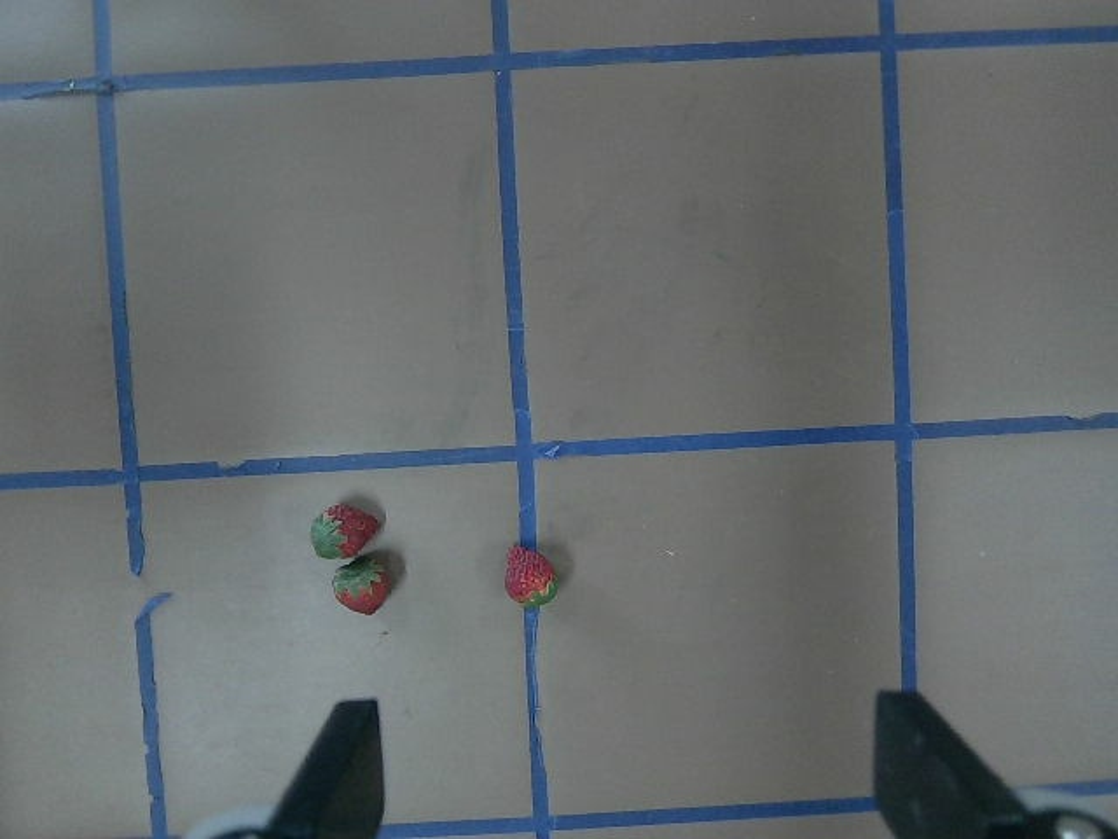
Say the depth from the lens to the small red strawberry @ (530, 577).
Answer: 19.0 inches from the camera.
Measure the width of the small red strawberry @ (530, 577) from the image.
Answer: I'd put it at 1.1 inches.
